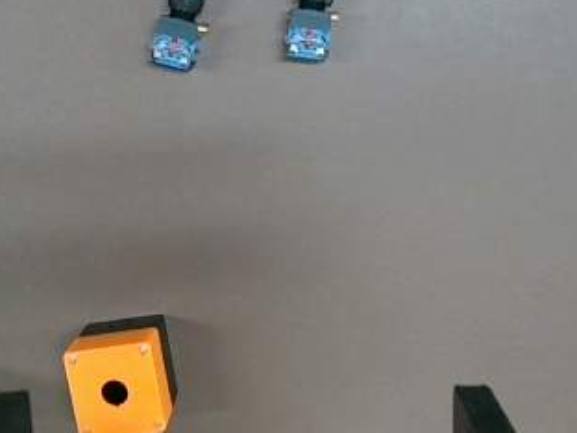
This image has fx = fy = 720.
Query: The spot at pixel [478, 337] is less than 100 centimetres from camera, true? True or false?
Result: true
Query: i need the depth for the spot at pixel [215, 332]
Result: Estimated at 65.0 centimetres.
Query: Is it more than 30 centimetres from the camera to the spot at pixel [73, 206]? True or false?
Result: true
Query: Is the gap between the camera and the spot at pixel [156, 193] smaller than 100 centimetres? True or false?
Result: true
